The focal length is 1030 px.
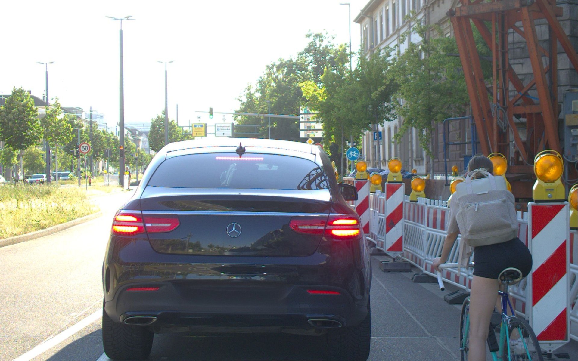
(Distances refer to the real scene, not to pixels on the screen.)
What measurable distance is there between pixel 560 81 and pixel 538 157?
6.83 feet

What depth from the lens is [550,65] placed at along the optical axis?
14.8 meters

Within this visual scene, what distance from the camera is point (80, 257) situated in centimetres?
1678

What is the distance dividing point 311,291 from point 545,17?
1007cm

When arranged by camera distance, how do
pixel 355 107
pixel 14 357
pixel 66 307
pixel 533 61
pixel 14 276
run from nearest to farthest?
pixel 14 357
pixel 66 307
pixel 14 276
pixel 533 61
pixel 355 107

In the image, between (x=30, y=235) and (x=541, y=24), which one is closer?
(x=541, y=24)

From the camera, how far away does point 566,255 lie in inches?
291

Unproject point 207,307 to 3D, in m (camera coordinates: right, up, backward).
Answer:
(-0.54, -0.89, -7.02)

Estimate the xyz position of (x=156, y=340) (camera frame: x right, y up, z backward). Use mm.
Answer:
(-970, -1212, -7670)

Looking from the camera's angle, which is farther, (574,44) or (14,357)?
(574,44)

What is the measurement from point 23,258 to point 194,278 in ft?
33.2

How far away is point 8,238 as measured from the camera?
19.5 m

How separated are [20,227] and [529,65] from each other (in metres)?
11.1

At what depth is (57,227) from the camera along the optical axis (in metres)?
23.2

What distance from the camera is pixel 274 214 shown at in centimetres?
696

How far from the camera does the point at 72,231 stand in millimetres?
23288

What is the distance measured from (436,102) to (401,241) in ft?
52.9

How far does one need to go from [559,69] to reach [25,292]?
27.8ft

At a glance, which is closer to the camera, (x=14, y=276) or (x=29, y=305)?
(x=29, y=305)

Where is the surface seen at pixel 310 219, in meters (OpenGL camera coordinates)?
(0.16, -0.29, -7.07)

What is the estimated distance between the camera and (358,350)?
7665 mm

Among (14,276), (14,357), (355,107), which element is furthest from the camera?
(355,107)

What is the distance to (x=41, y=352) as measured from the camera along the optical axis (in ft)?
27.4
